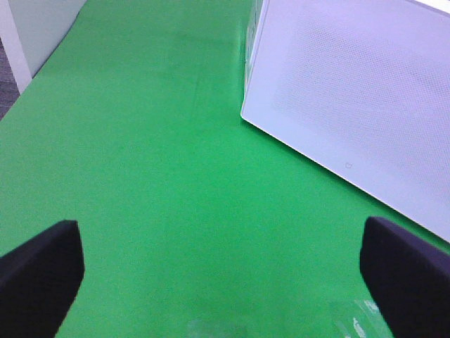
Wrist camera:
Centering the tool tip on the green cloth near (x=216, y=232) calls for a sideways translation of 5 mm left.
The approach-axis offset between the TCP and the green cloth near (x=216, y=232) is 249 mm.
